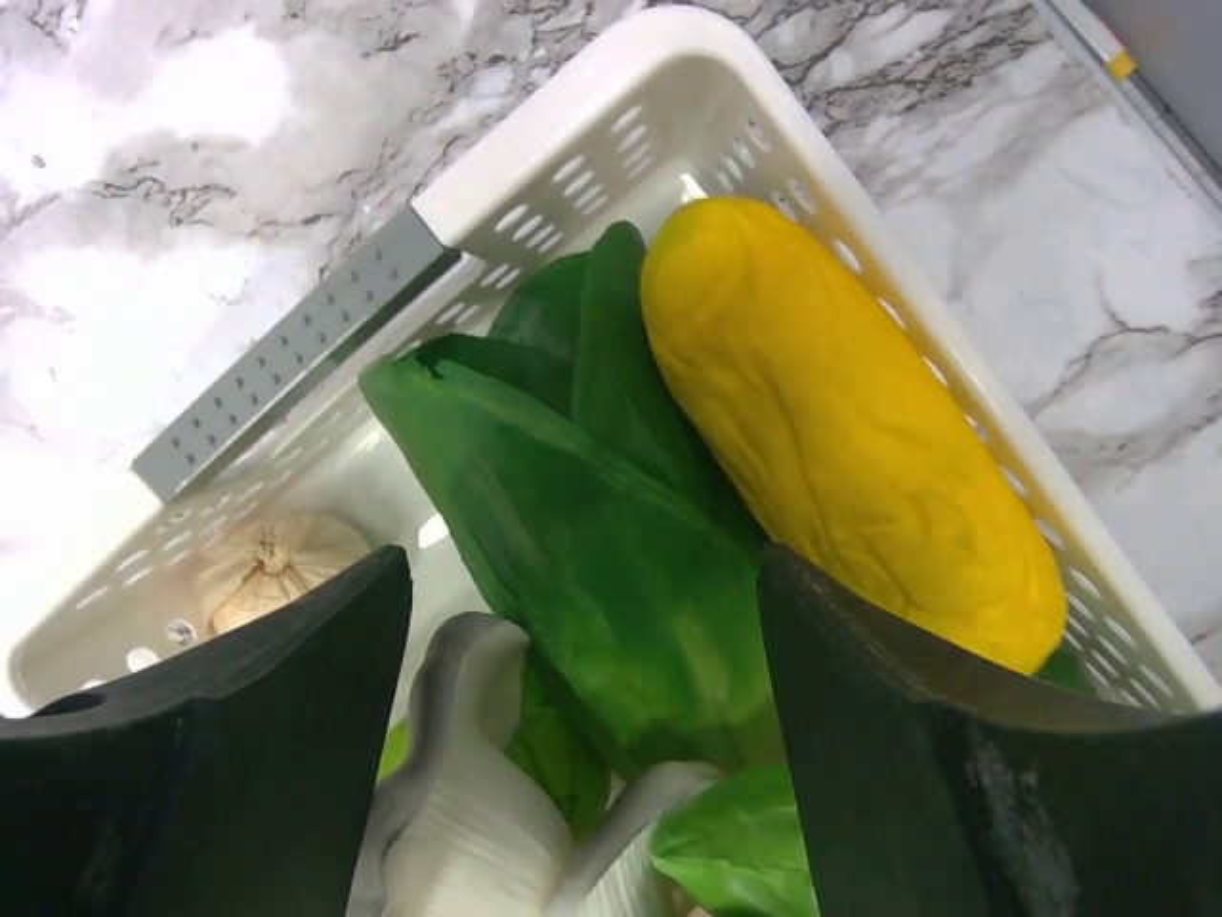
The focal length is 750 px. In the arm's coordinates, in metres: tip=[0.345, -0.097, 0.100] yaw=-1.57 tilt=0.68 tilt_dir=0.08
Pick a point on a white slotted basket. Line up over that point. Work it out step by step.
White slotted basket: pixel (673, 113)
Going straight down, the gripper lands at: (585, 561)
Offset right in the picture ≈ 0.017 m
Offset up in the picture ≈ 0.090 m
Picture right, in the arm's axes = (cos(yaw), sin(yaw)) = (cos(-1.57), sin(-1.57)) = (0.001, -1.000)
Picture up, in the arm's axes = (-sin(yaw), cos(yaw)) = (1.000, 0.001)
Move = offset right × picture right + offset up × picture up = 0.017 × (0.001, -1.000) + 0.090 × (1.000, 0.001) = (0.090, -0.017) m
Target = tip + move = (0.345, -0.097) + (0.090, -0.017) = (0.435, -0.114) m
Distance to move = √(0.090² + (-0.017)²) = 0.092 m
Already lined up (within 0.02 m)? 0.092 ≥ 0.02, so no
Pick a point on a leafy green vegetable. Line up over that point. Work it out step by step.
Leafy green vegetable: pixel (631, 591)
Going straight down, the gripper lands at: (585, 561)
Offset right in the picture ≈ 0.009 m
Offset up in the picture ≈ -0.007 m
Picture right, in the arm's axes = (cos(yaw), sin(yaw)) = (cos(-1.57), sin(-1.57)) = (0.001, -1.000)
Picture up, in the arm's axes = (-sin(yaw), cos(yaw)) = (1.000, 0.001)
Move = offset right × picture right + offset up × picture up = 0.009 × (0.001, -1.000) + (-0.007) × (1.000, 0.001) = (-0.007, -0.009) m
Target = tip + move = (0.345, -0.097) + (-0.007, -0.009) = (0.338, -0.106) m
Distance to move = √((-0.007)² + (-0.009)²) = 0.011 m
Already lined up (within 0.02 m)? 0.011 < 0.02, so yes
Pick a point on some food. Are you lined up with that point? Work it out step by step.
Food: pixel (846, 447)
Going straight down, the gripper lands at: (585, 561)
Offset right in the picture ≈ 0.049 m
Offset up in the picture ≈ 0.023 m
Picture right, in the arm's axes = (cos(yaw), sin(yaw)) = (cos(-1.57), sin(-1.57)) = (0.001, -1.000)
Picture up, in the arm's axes = (-sin(yaw), cos(yaw)) = (1.000, 0.001)
Move = offset right × picture right + offset up × picture up = 0.049 × (0.001, -1.000) + 0.023 × (1.000, 0.001) = (0.023, -0.049) m
Target = tip + move = (0.345, -0.097) + (0.023, -0.049) = (0.368, -0.146) m
Distance to move = √(0.023² + (-0.049)²) = 0.054 m
Lined up (within 0.02 m)? 0.054 ≥ 0.02, so no
